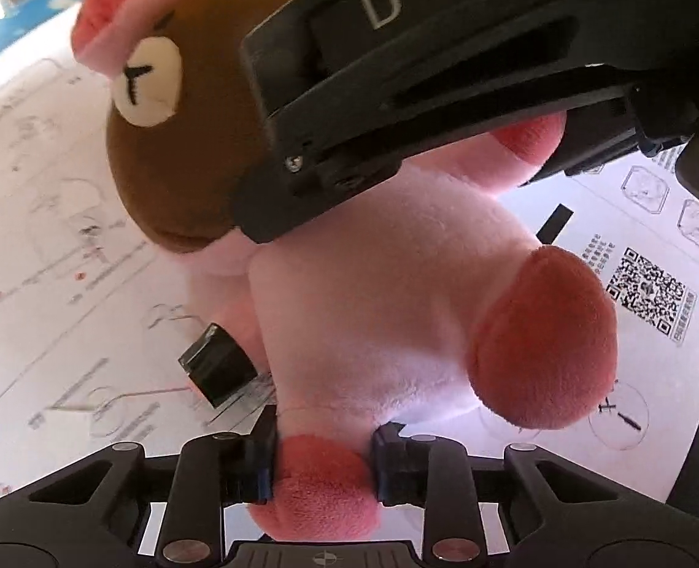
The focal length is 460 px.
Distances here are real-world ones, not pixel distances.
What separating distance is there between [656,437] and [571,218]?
119 mm

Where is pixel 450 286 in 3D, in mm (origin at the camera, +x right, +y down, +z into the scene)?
(27, 1, 121)

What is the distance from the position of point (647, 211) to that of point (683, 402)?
0.379 ft

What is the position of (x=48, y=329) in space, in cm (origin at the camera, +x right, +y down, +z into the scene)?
(-14.6, 2.1, 18.9)

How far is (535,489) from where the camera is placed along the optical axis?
0.076 metres

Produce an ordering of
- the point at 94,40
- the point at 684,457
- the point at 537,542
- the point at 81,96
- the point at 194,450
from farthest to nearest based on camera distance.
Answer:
the point at 81,96 > the point at 684,457 > the point at 94,40 > the point at 194,450 > the point at 537,542

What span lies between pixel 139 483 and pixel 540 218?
0.215m

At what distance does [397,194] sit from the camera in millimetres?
123

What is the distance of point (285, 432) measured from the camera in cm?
11.9

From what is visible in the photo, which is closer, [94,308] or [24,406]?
[24,406]

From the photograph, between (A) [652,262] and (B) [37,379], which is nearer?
(B) [37,379]

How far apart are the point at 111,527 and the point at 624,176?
0.981 ft

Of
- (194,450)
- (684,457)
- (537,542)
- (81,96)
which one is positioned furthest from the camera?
(81,96)

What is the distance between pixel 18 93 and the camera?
0.285 meters

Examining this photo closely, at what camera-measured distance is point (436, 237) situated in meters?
0.122

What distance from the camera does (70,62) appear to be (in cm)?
30.5

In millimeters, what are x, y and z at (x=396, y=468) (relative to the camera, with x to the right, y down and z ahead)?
(11, 42, 100)

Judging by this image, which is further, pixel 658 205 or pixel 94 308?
pixel 658 205

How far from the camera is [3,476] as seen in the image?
151mm

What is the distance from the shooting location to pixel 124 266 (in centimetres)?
21.1

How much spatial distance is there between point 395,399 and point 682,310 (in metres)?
0.180

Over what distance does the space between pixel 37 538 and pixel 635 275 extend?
25.7 centimetres

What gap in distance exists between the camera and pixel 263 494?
102 mm
